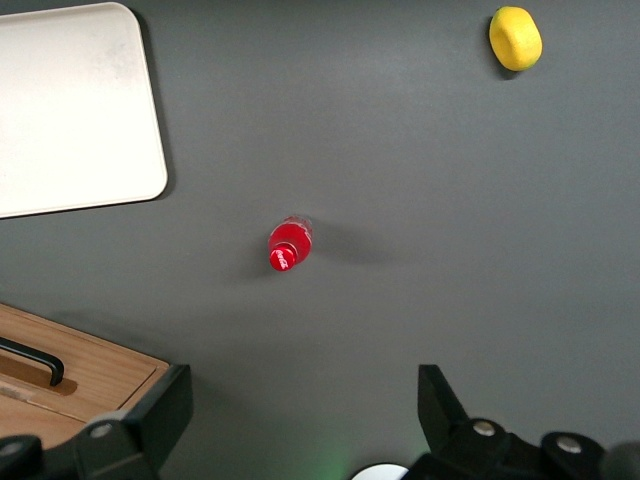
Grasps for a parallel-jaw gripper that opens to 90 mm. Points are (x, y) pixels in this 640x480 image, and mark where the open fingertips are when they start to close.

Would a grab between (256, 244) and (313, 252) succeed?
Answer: Yes

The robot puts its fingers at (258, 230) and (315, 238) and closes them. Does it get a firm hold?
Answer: No

